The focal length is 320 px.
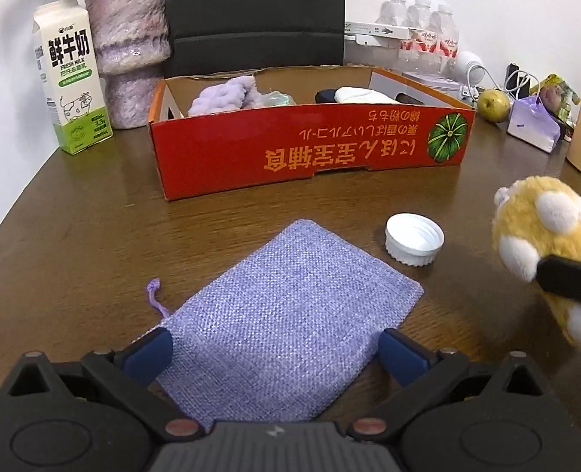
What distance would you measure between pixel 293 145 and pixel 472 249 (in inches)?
6.56

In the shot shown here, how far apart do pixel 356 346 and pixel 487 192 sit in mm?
250

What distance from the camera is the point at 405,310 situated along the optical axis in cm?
16.8

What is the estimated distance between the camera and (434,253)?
196 mm

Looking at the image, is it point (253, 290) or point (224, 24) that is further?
point (224, 24)

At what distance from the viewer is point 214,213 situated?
248 millimetres

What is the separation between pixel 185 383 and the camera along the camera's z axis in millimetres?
129

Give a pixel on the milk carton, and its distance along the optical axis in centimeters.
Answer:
[71, 78], 31.8 centimeters

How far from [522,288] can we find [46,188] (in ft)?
1.580

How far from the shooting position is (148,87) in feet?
1.342

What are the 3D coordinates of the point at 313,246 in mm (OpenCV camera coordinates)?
(14, 7, 205)

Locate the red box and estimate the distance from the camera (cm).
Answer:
(309, 149), 26.9 cm

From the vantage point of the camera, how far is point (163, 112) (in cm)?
27.8

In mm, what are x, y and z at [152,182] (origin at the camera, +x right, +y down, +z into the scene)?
(-134, -53, 290)

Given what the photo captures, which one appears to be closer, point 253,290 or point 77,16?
point 253,290

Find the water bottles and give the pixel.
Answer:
(429, 37)

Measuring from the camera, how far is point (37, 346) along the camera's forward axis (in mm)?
142

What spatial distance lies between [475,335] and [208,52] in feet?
1.511

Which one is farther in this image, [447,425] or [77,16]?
[77,16]

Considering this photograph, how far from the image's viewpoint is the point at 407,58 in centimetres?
53.3
